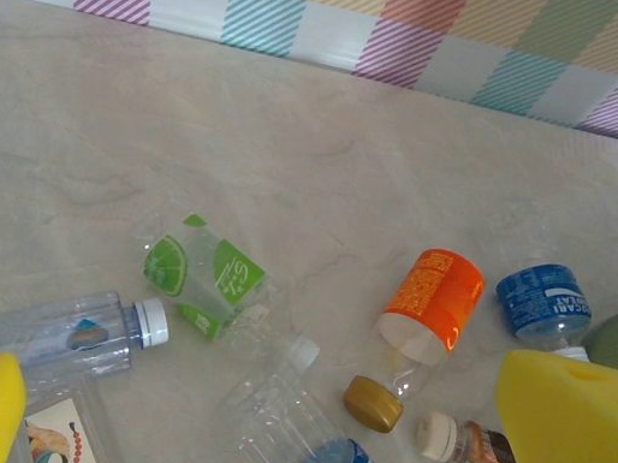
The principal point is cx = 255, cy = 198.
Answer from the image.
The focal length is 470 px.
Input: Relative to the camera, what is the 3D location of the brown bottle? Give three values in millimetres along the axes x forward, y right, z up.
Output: (331, 146, -174)
